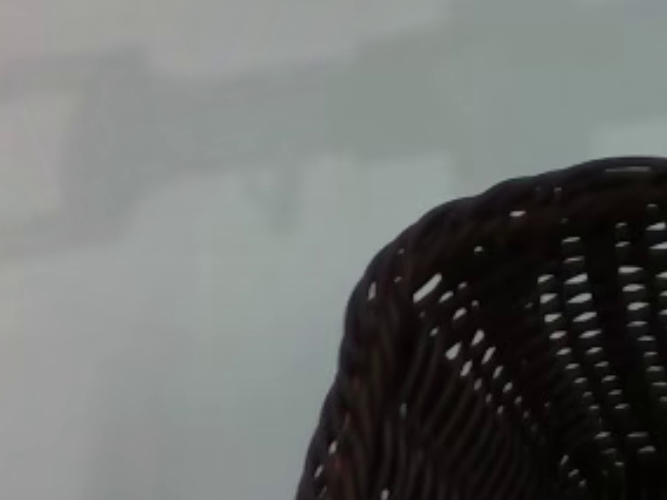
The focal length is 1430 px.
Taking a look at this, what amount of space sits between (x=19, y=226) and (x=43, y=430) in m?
0.09

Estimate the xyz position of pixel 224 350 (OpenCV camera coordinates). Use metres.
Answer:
(-0.035, 0.033, 0.469)

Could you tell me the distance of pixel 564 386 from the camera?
0.40 m

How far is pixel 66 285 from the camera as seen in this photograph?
0.51m

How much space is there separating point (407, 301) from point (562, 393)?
0.06m

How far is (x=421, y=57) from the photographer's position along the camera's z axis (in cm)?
52.5

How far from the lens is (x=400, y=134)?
1.655ft

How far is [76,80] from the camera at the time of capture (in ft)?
1.90

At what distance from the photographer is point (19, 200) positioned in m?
0.55

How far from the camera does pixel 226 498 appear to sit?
0.43 meters

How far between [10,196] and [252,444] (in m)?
0.16

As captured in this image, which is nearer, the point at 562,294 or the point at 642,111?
the point at 562,294

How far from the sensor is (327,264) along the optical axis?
0.48 metres

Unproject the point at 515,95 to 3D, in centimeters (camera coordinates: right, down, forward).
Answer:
(6.3, -5.4, 49.9)

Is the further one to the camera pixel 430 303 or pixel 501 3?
pixel 501 3

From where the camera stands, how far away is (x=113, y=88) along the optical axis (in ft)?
1.86

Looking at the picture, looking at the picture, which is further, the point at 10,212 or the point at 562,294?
the point at 10,212

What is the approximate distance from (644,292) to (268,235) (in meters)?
0.16

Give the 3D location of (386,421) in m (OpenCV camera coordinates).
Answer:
(0.013, 0.043, 0.353)

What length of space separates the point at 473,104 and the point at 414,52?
38 mm

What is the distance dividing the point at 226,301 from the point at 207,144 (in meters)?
0.08
